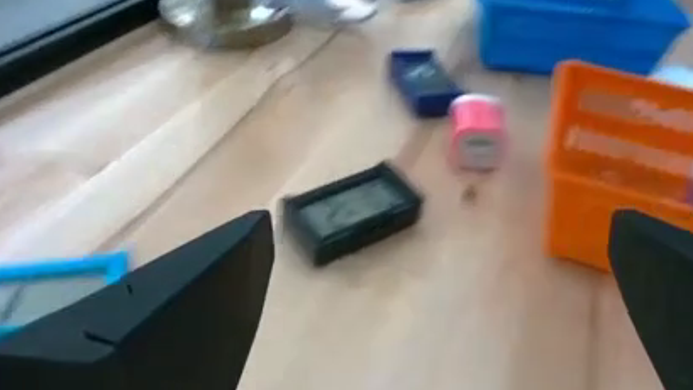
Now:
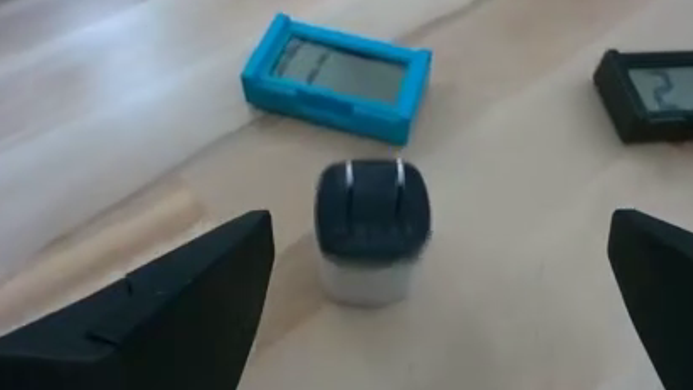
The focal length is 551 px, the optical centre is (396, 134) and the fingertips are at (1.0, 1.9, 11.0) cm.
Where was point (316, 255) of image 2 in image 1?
out of view
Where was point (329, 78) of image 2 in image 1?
[25, 310]
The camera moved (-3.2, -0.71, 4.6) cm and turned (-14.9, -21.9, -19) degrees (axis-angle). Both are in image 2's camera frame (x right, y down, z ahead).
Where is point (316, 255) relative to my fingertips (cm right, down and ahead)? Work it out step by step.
Match in image 1: out of view, so can't triangulate
Depth ≈ 17.0 cm
Right of the camera = (x - centre x) * depth / focal length = (316 - 396) * 17.0 / 551 = -2.5 cm
Down from the camera = (y - centre y) * depth / focal length = (255 - 134) * 17.0 / 551 = 3.7 cm
Offset = (right, down, depth) - fingertips = (-2.5, 3.7, 17.0) - (1.0, 1.9, 11.0) = (-3.5, 1.8, 6.0) cm
Would closing now pinch that exact spot? no
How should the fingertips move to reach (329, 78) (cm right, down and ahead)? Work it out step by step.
Match in image 1: (25, 310)
Lens distortion: too large to triangulate
Depth ≈ 19.6 cm
Right of the camera = (x - centre x) * depth / focal length = (329 - 396) * 19.6 / 551 = -2.4 cm
Down from the camera = (y - centre y) * depth / focal length = (78 - 134) * 19.6 / 551 = -2.0 cm
Offset = (right, down, depth) - fingertips = (-2.4, -2.0, 19.6) - (1.0, 1.9, 11.0) = (-3.4, -3.9, 8.6) cm
Would closing now pinch that exact spot? no
